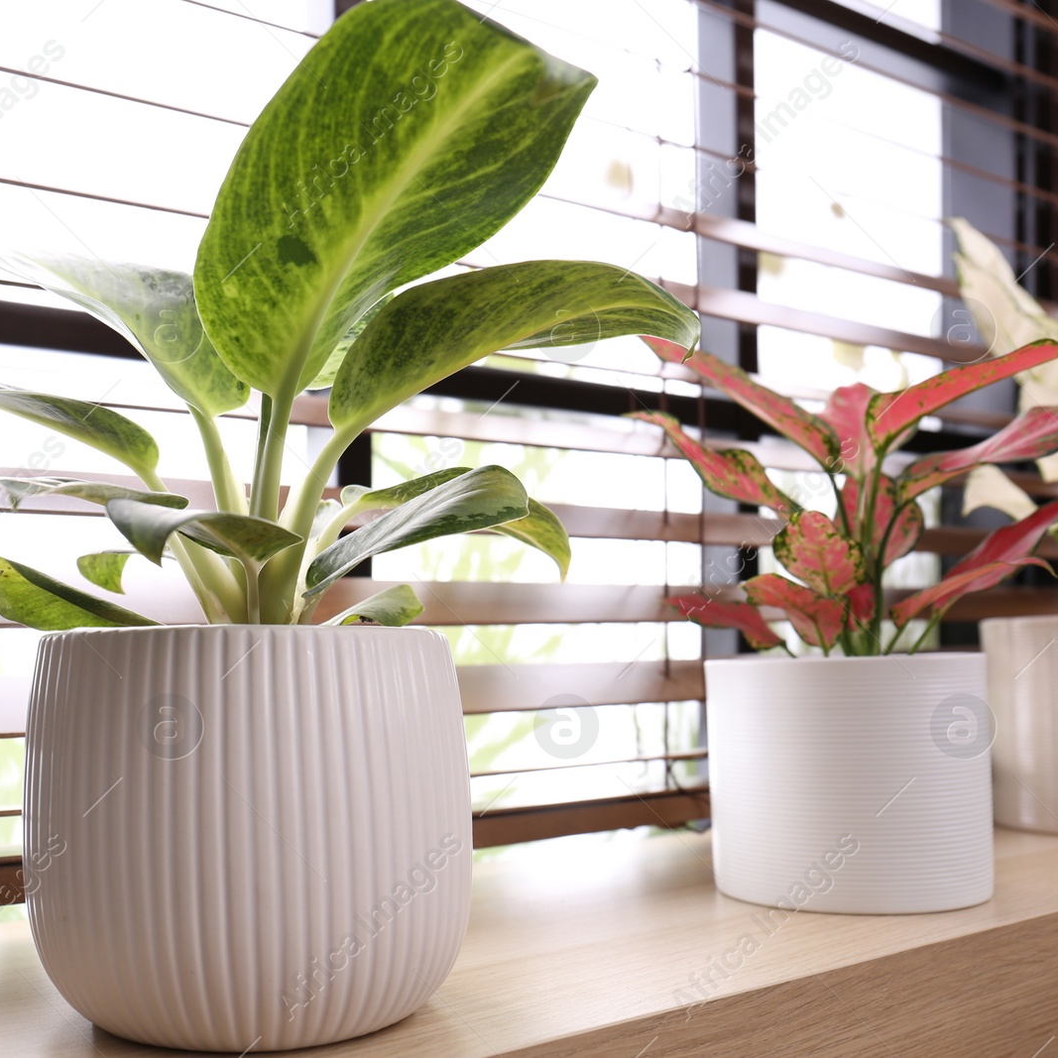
Which lies at the greater depth: the pink and green leaf at pixel (x=993, y=558) or the plant stem at pixel (x=297, y=524)? The pink and green leaf.
For the surface at (x=215, y=691) and the white ceramic pot at pixel (x=852, y=780), which is farther from the camera? The white ceramic pot at pixel (x=852, y=780).
Could you estimate how far the surface at (x=165, y=4) is from the camera (metres)? No need to be exact. 0.70 m.
Relative to the camera, is the surface at (x=927, y=805) farther off than the surface at (x=148, y=813)? Answer yes or no. Yes.
What's the straight distance from the surface at (x=165, y=4) over to the pink and green leaf at pixel (x=993, y=558) (metres)? No need to be exact. 0.47 m.
